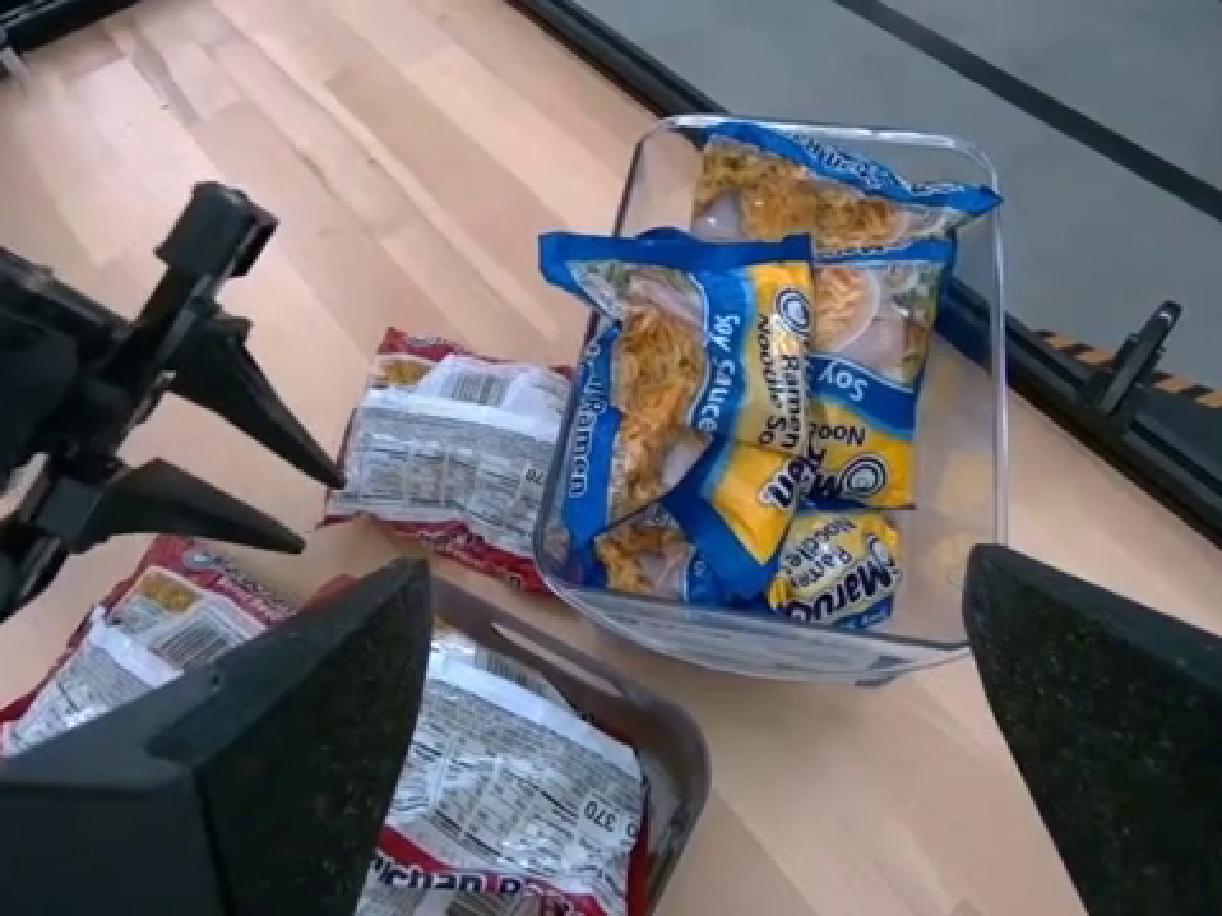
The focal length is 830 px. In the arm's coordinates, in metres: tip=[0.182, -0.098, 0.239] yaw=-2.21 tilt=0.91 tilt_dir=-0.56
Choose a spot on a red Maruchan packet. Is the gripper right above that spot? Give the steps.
Red Maruchan packet: pixel (455, 422)
Going straight down, the gripper lands at: (708, 837)
Error right in the image ≈ -0.107 m
Error up in the image ≈ 0.169 m
Image right, in the arm's axes = (cos(yaw), sin(yaw)) = (cos(-2.21), sin(-2.21)) = (-0.597, -0.803)
Image up, in the arm's axes = (-sin(yaw), cos(yaw)) = (0.803, -0.597)
Move = error right · image right + error up · image up = -0.107 · (-0.597, -0.803) + 0.169 · (0.803, -0.597) = (0.200, -0.015) m
Target = tip + move = (0.182, -0.098) + (0.200, -0.015) = (0.382, -0.113) m
Length of the move = √(0.200² + (-0.015)²) = 0.201 m
Lined up (within 0.02 m)? 0.201 ≥ 0.02, so no
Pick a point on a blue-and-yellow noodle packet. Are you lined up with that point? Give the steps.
Blue-and-yellow noodle packet: pixel (835, 583)
Going straight down, the gripper lands at: (708, 837)
Error right in the image ≈ 0.052 m
Error up in the image ≈ 0.081 m
Image right, in the arm's axes = (cos(yaw), sin(yaw)) = (cos(-2.21), sin(-2.21)) = (-0.597, -0.803)
Image up, in the arm's axes = (-sin(yaw), cos(yaw)) = (0.803, -0.597)
Move = error right · image right + error up · image up = 0.052 · (-0.597, -0.803) + 0.081 · (0.803, -0.597) = (0.034, -0.090) m
Target = tip + move = (0.182, -0.098) + (0.034, -0.090) = (0.216, -0.188) m
Length of the move = √(0.034² + (-0.090)²) = 0.096 m
Lined up (within 0.02 m)? 0.096 ≥ 0.02, so no
